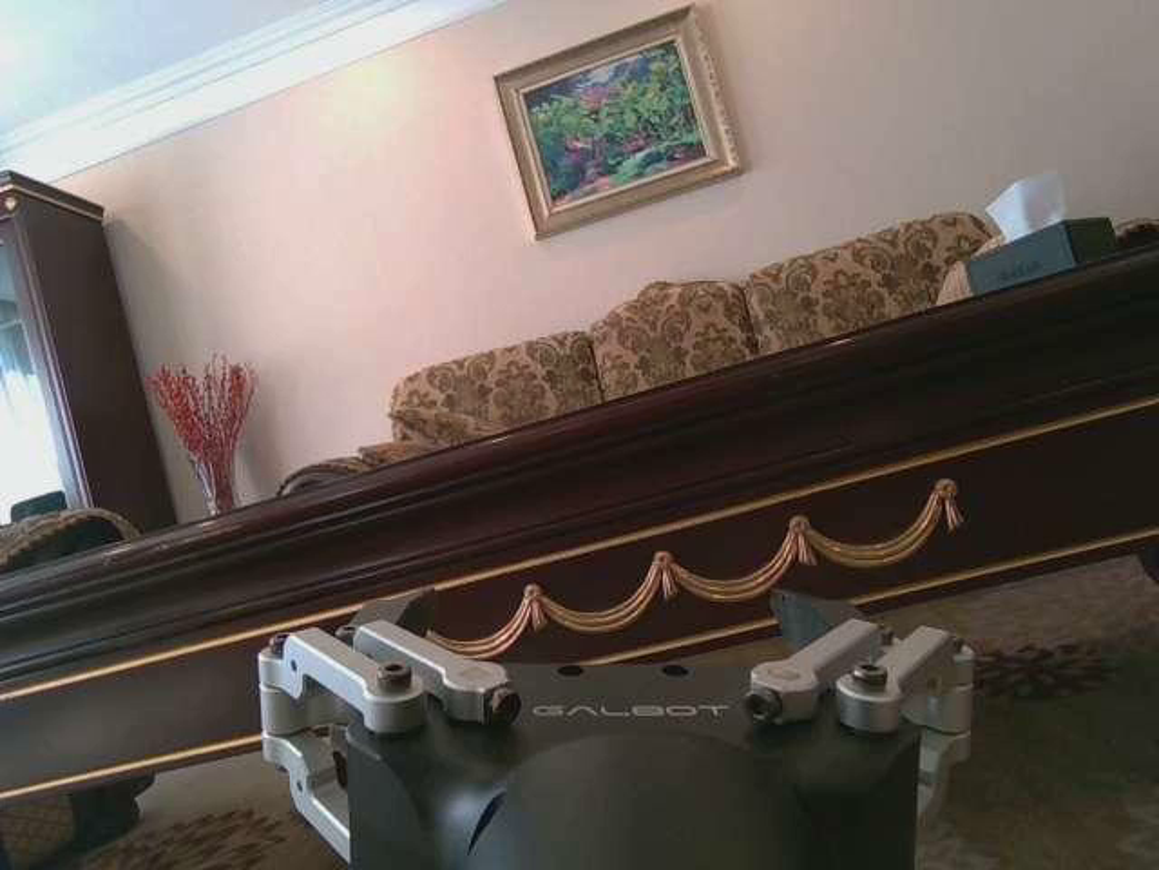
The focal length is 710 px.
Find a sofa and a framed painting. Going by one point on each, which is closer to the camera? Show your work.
Sofa: pixel (689, 336), depth ≈ 231.4 cm
Framed painting: pixel (616, 118), depth ≈ 264.5 cm
Compare the depths: 231.4 < 264.5
Closer to the camera: sofa
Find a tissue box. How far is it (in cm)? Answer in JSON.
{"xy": [1036, 251], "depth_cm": 82.1}
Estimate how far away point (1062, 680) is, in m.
0.982
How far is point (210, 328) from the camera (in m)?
2.934
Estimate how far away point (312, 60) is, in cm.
285.9
